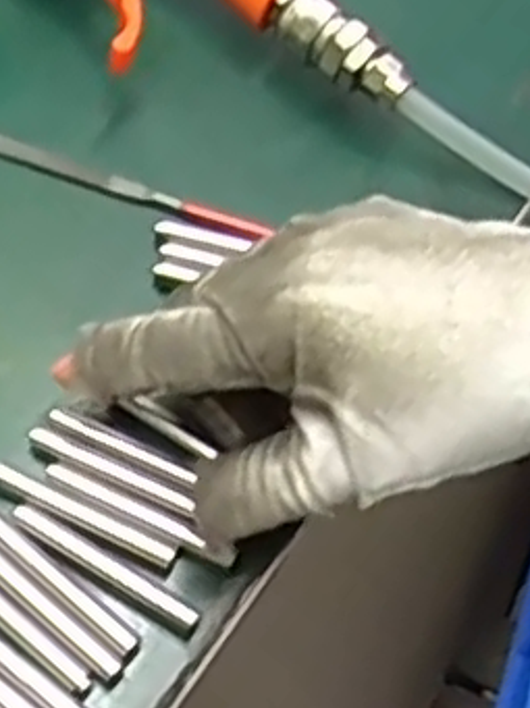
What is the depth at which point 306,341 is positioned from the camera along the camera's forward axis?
0.918ft

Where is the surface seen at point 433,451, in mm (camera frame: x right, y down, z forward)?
(40, 24, 284)

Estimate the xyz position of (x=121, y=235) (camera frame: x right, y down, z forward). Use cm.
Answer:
(-4.7, -3.8, 37.8)

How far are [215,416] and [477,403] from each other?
8.4 centimetres

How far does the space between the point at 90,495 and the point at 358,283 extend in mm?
99

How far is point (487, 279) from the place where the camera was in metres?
0.28

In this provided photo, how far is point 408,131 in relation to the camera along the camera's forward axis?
41.1 cm

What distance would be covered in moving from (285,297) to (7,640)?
0.12 meters

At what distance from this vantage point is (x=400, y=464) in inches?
11.23

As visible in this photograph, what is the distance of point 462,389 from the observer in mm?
277

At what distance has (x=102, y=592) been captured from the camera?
0.31 m

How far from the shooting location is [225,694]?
93.1 cm

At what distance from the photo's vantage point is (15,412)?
337 millimetres

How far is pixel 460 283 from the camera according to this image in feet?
0.93

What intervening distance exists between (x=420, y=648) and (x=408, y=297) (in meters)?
0.80

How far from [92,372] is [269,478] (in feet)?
0.18

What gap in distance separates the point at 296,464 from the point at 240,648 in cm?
69.5

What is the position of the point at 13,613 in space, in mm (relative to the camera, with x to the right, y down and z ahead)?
(-67, 69, 301)
